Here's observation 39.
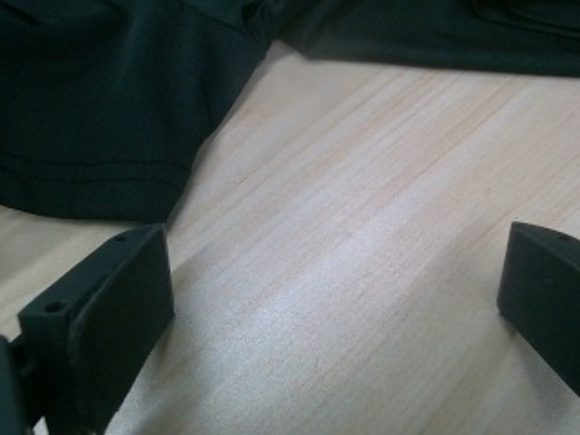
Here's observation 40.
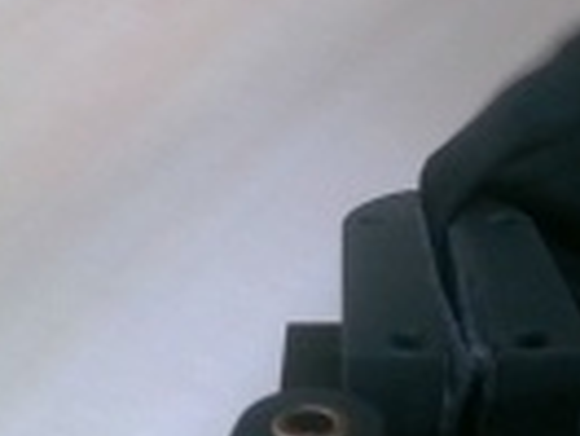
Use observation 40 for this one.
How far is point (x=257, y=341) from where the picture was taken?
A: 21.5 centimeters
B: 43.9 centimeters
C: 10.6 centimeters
A

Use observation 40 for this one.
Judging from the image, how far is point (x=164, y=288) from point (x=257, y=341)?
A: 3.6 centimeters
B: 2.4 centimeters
B

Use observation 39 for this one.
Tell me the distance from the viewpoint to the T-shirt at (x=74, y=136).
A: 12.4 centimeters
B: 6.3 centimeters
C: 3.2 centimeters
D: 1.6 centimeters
A

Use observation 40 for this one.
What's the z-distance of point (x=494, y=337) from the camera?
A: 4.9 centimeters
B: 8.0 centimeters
B

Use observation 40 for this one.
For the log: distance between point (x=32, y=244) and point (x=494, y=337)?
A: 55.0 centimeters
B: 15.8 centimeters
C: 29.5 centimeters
B

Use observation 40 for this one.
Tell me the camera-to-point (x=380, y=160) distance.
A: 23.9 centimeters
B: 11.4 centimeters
A

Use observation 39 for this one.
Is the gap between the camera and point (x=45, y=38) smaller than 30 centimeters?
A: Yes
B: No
A

